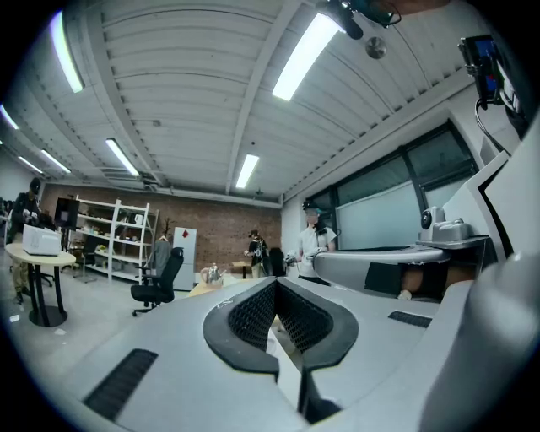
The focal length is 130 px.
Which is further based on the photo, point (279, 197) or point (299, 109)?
point (279, 197)

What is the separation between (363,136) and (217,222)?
155.23 inches

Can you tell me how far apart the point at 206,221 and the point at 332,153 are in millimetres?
3559

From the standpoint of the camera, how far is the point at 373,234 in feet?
6.188

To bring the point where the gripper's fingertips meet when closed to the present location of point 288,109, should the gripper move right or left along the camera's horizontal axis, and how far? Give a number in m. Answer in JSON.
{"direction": "right", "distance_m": 0.185}

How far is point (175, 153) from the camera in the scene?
2.050m

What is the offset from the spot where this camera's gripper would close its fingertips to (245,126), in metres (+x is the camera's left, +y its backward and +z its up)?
(0.440, -1.556, 1.360)

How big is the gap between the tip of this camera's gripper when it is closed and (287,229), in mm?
3860

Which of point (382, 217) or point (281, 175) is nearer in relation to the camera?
point (382, 217)

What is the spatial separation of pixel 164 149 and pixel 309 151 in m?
2.794

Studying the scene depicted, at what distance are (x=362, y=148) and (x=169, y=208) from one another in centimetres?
468.5

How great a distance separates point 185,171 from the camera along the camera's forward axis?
2.680 metres

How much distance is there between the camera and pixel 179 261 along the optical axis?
4.943 ft

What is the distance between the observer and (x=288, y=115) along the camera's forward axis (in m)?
1.472

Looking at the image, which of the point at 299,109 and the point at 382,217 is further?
the point at 382,217

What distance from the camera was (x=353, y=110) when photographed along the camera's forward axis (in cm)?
127.5

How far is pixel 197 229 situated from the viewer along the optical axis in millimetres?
3266

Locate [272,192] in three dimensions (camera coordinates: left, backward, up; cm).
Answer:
(3.6, -404.0, 69.4)

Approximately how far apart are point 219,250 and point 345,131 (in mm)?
3928

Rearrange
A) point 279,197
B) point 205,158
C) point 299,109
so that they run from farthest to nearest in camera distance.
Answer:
point 279,197
point 205,158
point 299,109

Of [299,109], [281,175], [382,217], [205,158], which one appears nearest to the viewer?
[299,109]

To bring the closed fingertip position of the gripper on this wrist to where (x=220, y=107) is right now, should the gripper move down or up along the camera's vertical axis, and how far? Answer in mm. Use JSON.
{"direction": "up", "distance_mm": 1451}

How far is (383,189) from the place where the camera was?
182.2 cm

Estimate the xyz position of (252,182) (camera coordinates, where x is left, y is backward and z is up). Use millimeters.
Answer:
(578, -3373, 862)

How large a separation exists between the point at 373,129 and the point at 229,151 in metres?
2.484

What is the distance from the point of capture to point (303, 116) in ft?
4.826

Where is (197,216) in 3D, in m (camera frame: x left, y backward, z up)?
(2.178, -3.339, -0.057)
